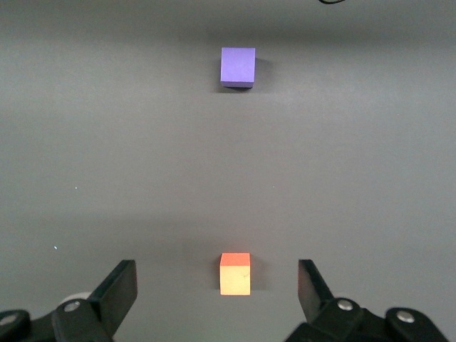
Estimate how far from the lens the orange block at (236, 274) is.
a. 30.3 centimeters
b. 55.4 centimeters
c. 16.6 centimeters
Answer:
b
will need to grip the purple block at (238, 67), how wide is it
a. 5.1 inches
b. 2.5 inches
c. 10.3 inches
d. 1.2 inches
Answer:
b
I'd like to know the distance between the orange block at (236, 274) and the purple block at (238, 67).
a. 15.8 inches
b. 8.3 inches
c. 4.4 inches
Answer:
a
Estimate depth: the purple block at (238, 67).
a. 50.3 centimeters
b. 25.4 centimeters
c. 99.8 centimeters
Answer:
a
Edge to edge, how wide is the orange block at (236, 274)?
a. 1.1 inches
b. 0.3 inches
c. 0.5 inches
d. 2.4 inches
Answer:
d
